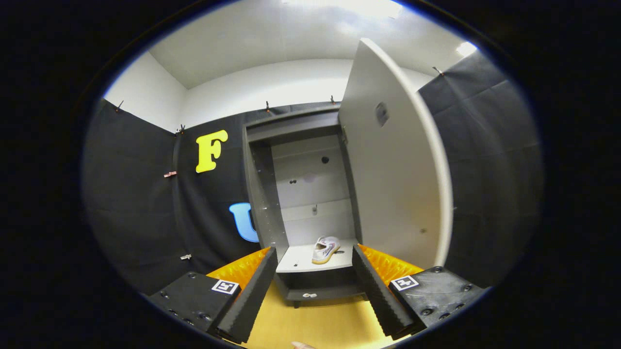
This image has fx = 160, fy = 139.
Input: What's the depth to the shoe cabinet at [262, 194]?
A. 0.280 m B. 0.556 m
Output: B
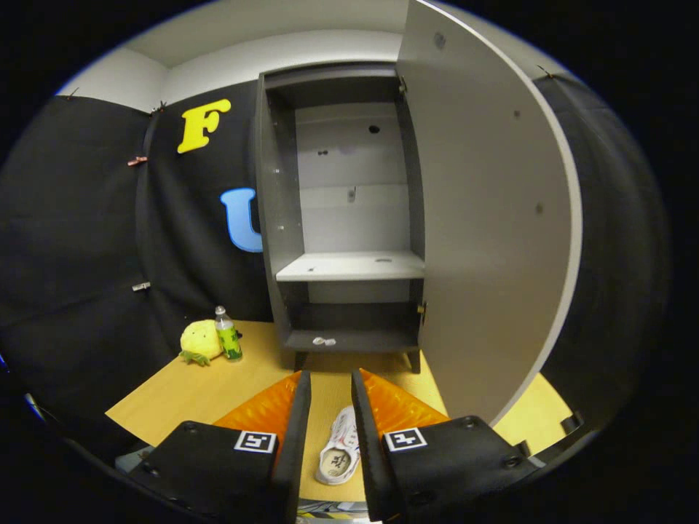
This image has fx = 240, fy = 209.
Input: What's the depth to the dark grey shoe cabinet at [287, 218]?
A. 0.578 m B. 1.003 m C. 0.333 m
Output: A
